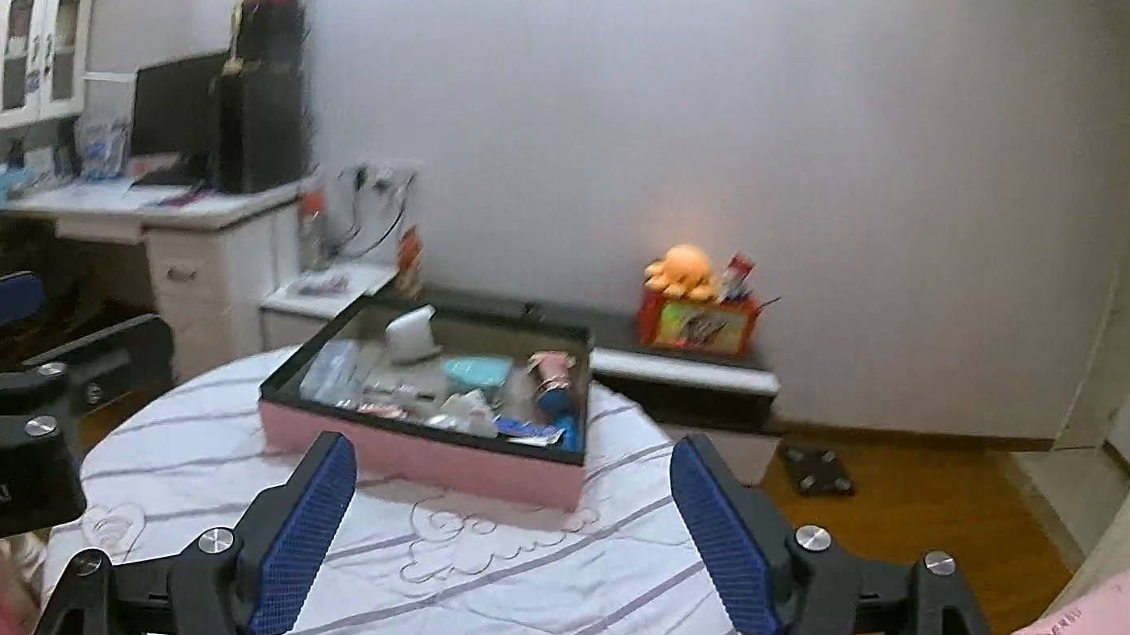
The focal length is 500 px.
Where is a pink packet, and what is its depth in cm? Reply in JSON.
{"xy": [551, 365], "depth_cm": 49.4}
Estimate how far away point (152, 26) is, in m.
1.407
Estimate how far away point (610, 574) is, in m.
0.310
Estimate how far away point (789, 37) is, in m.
1.169
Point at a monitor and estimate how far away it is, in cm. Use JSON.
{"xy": [173, 114], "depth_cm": 135.6}
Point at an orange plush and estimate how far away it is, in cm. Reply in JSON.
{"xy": [685, 267], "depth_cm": 128.6}
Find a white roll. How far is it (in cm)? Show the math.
Position in the image: (410, 334)
Edges: (405, 314), (421, 360)
Size in pixels = √((421 − 405)² + (360 − 314)²) = 49 px
Real size ≈ 5.5 cm
Depth = focal length × real size ÷ size in pixels = 500 × 5.5 ÷ 49 = 56.1 cm
